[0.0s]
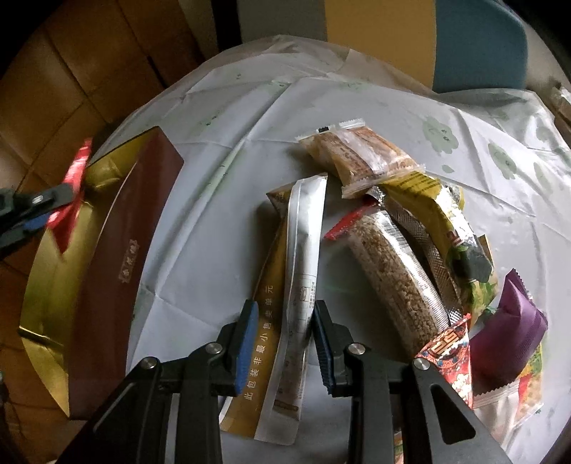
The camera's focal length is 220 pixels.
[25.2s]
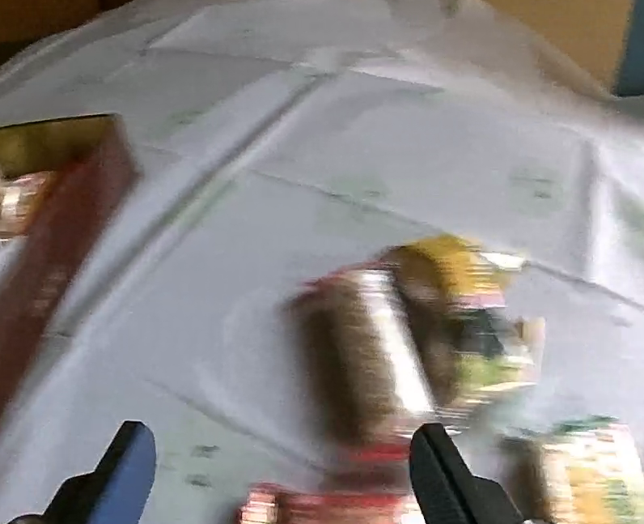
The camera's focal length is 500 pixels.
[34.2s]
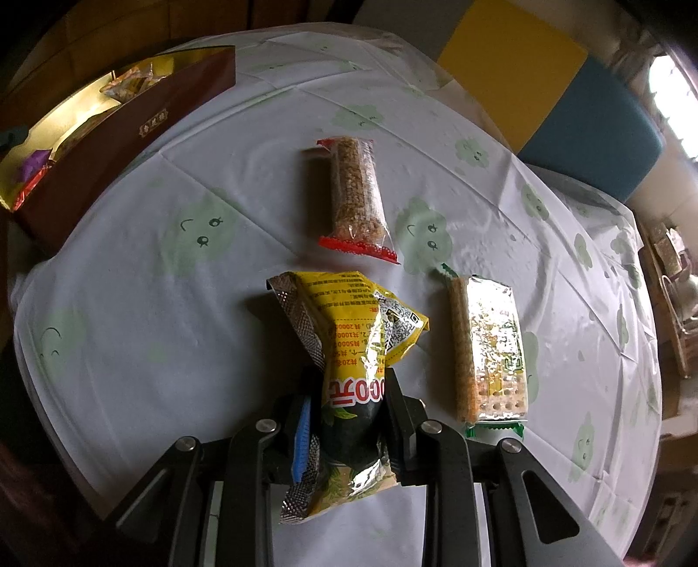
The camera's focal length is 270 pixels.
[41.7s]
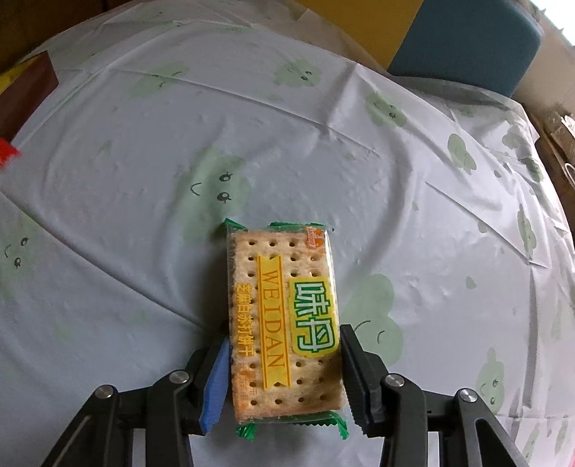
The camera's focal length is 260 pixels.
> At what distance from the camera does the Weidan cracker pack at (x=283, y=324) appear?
10.4 centimetres
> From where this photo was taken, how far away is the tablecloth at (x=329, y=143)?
18.5 centimetres
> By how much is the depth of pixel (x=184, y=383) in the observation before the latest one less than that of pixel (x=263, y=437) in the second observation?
10.9 centimetres
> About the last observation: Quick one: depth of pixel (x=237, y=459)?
8.4 centimetres
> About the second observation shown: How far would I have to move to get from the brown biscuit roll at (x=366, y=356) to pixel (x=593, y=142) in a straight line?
28.8 centimetres
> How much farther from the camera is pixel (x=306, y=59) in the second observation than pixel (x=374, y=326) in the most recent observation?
35.7 centimetres
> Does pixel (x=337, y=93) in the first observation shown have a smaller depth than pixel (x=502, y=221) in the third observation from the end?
Yes
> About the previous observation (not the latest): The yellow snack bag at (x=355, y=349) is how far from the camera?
9.8 centimetres
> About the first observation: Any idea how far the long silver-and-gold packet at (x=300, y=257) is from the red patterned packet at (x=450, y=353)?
9.2 centimetres
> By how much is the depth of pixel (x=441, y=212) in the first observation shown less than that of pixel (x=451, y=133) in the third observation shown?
14.7 centimetres
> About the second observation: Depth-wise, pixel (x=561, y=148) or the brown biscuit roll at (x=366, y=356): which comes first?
The brown biscuit roll at (x=366, y=356)
